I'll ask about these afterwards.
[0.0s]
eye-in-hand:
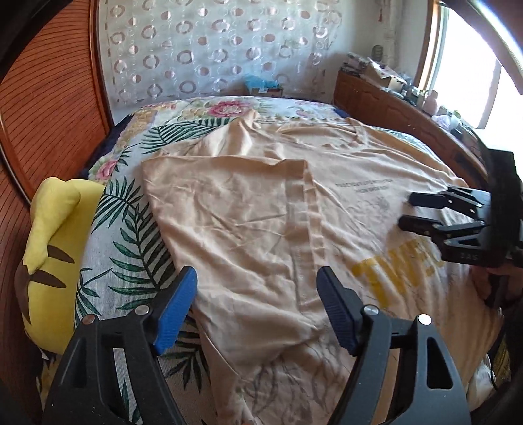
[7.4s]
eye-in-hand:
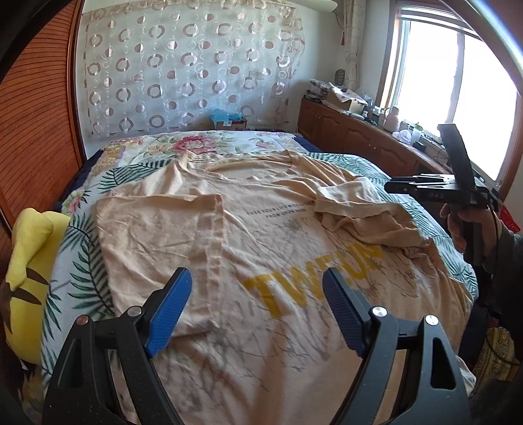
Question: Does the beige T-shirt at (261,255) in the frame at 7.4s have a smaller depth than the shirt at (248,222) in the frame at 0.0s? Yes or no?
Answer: No

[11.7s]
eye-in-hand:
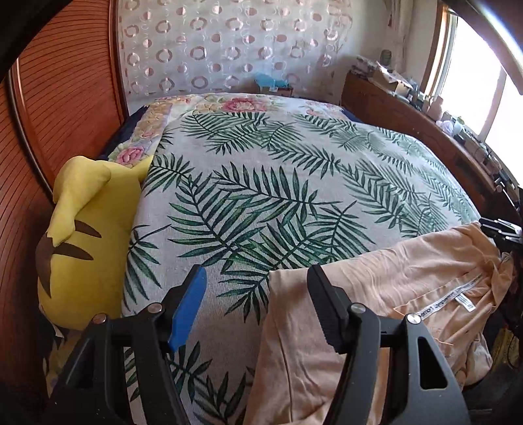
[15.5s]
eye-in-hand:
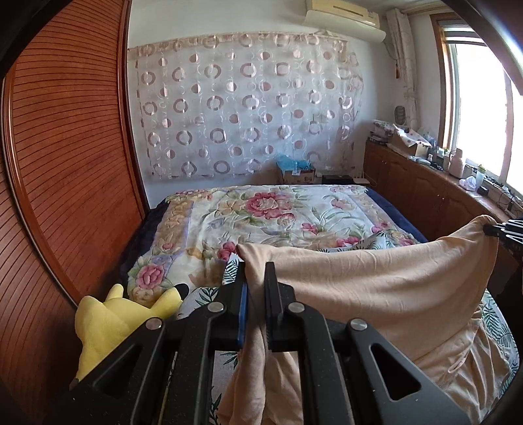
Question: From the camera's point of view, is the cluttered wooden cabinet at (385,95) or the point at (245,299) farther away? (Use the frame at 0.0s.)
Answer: The cluttered wooden cabinet at (385,95)

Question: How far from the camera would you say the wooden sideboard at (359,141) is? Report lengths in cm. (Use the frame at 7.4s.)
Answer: ~143.3 cm

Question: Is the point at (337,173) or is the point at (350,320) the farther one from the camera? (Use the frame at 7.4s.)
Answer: The point at (337,173)

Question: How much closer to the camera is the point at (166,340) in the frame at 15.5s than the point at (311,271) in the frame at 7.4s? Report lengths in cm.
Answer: 14.4 cm

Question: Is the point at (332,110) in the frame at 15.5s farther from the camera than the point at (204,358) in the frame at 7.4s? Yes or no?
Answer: Yes

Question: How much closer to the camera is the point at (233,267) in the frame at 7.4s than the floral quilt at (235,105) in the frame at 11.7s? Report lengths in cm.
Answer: 86.0 cm

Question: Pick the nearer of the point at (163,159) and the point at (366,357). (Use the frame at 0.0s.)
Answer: The point at (366,357)

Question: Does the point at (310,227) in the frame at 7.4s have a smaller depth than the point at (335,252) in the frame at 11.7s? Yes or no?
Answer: No

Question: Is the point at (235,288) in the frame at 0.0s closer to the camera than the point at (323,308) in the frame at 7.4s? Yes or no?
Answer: Yes

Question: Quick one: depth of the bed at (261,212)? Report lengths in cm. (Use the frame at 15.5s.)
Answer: ~107.9 cm

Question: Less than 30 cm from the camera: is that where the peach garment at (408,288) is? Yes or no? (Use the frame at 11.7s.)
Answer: Yes

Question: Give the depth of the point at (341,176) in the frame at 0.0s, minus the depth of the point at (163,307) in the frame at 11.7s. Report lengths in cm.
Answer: 14.8 cm

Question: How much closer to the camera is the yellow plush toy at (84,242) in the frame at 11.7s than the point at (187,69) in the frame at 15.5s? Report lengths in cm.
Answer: 112.1 cm

